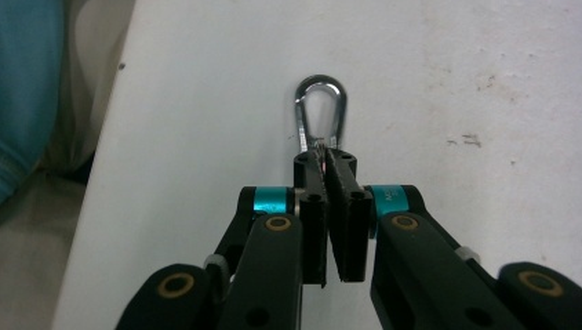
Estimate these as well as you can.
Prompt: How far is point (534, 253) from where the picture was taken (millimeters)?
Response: 127

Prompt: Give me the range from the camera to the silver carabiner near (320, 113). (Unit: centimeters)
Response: 13.6

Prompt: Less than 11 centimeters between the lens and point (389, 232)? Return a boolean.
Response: true

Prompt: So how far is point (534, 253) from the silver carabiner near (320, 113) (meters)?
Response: 0.110

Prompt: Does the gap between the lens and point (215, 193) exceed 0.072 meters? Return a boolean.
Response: true

